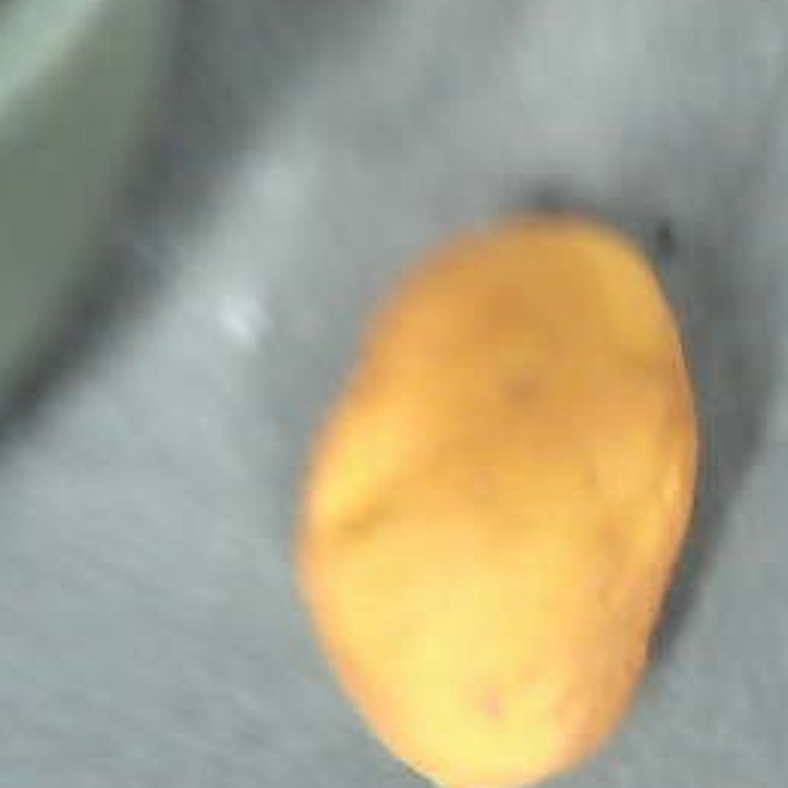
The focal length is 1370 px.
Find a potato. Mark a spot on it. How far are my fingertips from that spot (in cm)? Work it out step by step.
Where the fingertips would meet: pixel (400, 458), depth ≈ 13.4 cm
Potato: pixel (509, 448), depth ≈ 22.2 cm
Forward = object depth - fingertip depth = 22.2 - 13.4 = 8.8 cm
Right of the fingertips ≈ 1.8 cm
Down from the fingertips ≈ 1.6 cm
Distance = √(forward² + right² + down²) = √(8.8² + 1.8² + 1.6²) = 9.1 cm
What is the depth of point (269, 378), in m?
0.285
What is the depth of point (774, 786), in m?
0.246
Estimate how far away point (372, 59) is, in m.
0.300
